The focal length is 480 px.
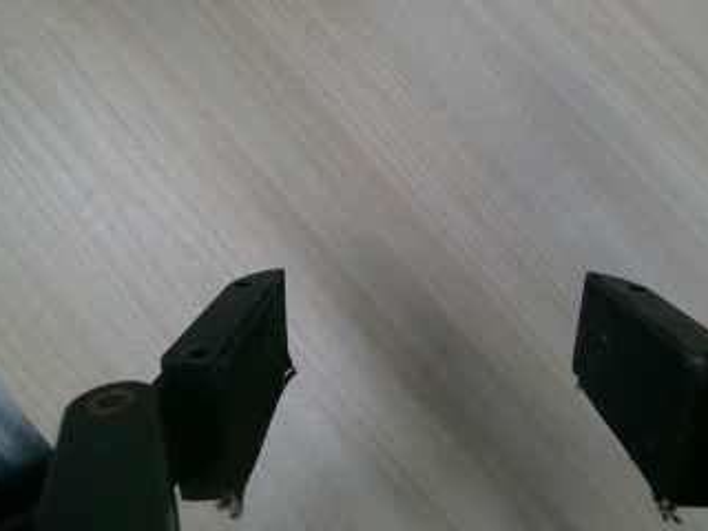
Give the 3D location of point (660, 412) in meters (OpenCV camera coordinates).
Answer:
(0.047, 0.022, 0.070)

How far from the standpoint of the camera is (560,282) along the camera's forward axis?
14.5cm

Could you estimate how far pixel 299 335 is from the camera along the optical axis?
0.15 meters

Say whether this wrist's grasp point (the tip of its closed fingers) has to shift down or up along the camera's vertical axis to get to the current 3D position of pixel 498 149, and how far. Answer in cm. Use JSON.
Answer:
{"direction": "up", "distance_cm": 4.3}

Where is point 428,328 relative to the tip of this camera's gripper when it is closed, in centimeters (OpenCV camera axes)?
(0.7, 1.3, 3.6)

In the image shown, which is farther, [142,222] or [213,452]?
[142,222]

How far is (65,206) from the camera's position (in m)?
0.16

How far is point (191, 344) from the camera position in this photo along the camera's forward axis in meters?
0.07

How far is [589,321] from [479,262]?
0.189 feet

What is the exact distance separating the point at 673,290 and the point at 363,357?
0.321 feet

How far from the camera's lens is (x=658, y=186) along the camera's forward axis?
0.14 m

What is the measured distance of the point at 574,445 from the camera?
14.4cm

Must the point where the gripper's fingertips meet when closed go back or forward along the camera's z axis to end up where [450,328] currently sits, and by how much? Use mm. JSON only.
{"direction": "forward", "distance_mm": 36}

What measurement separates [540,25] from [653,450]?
0.13 meters

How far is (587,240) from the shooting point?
14.4 centimetres

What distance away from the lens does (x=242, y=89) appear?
15.4 cm

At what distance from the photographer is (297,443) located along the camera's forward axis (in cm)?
15.1

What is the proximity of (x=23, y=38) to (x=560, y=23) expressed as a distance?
0.17 metres

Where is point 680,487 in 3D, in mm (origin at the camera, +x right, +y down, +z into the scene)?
(48, 33, 67)

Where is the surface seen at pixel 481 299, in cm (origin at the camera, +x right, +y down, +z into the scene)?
(4.0, 1.1, 14.7)

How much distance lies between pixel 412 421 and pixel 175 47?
13.9 cm

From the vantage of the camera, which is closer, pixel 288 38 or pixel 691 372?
pixel 691 372

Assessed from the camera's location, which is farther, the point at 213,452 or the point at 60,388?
the point at 60,388

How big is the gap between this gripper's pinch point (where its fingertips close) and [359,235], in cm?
4.4

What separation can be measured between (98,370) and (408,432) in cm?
9.9
